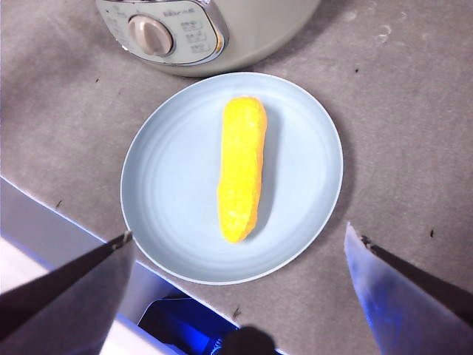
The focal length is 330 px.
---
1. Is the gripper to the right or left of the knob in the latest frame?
right
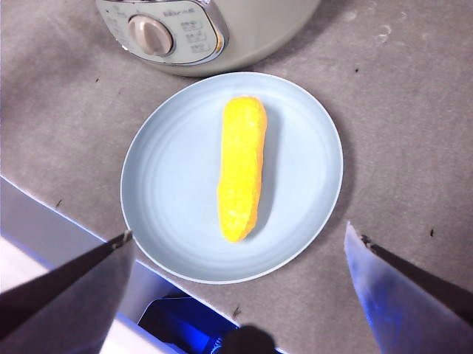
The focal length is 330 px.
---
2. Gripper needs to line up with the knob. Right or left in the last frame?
left
